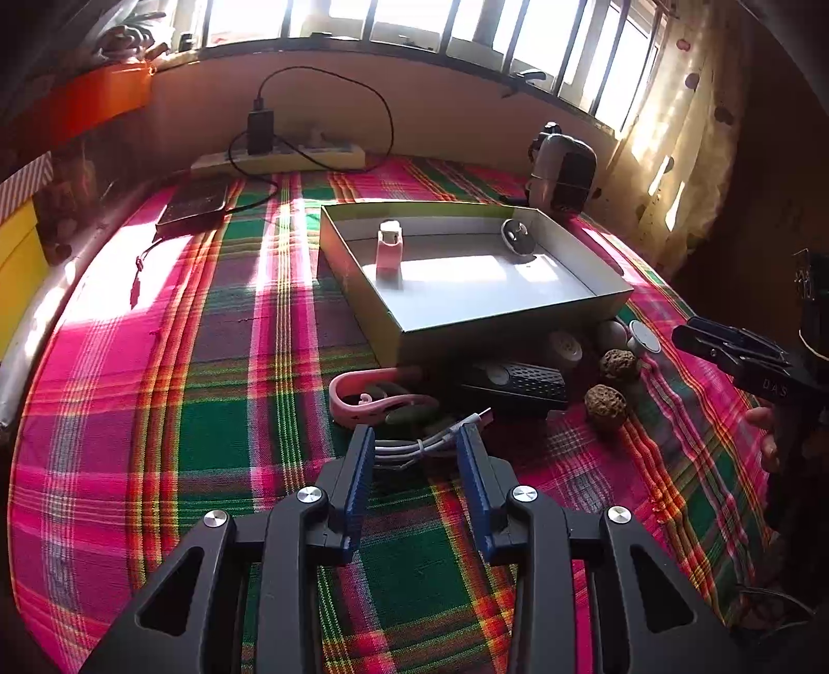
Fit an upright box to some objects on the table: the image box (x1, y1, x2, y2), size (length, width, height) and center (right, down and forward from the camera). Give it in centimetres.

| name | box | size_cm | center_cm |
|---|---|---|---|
| pink strap | [329, 367, 438, 428] | [5.0, 2.3, 1.7] | [-1.5, 3.0, 14.7] |

